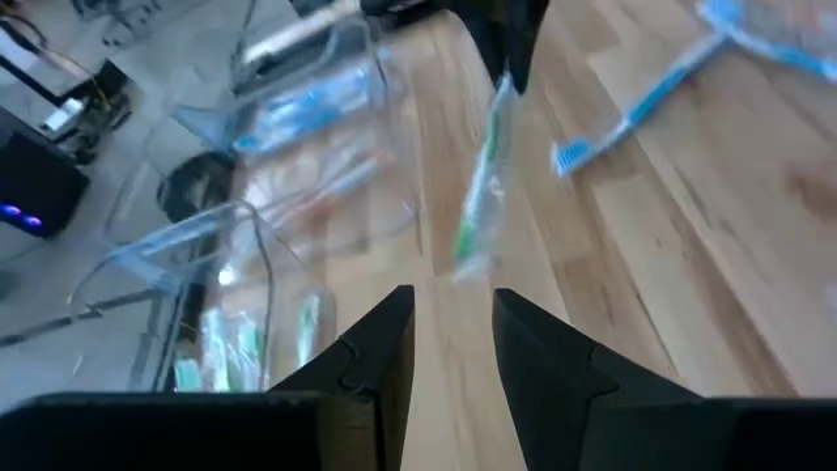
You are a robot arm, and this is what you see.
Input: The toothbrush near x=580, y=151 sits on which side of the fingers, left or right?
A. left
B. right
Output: B
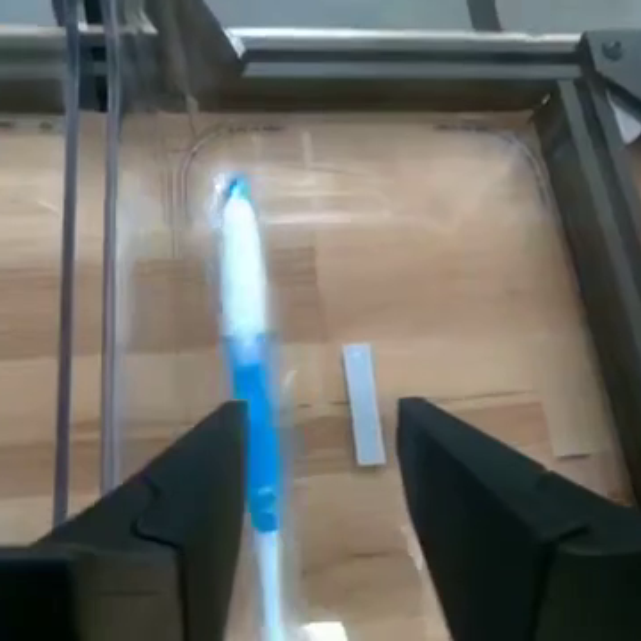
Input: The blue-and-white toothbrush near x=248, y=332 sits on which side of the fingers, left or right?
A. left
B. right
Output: A
